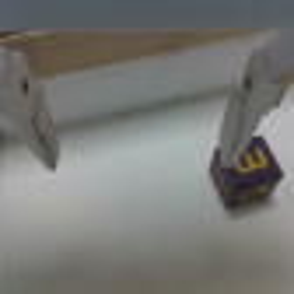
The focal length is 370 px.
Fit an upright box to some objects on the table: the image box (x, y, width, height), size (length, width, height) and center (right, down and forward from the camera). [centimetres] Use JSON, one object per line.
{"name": "purple letter cube", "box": [210, 136, 74, 70], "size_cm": [3.7, 3.5, 3.6], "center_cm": [6.9, 2.0, 26.5]}

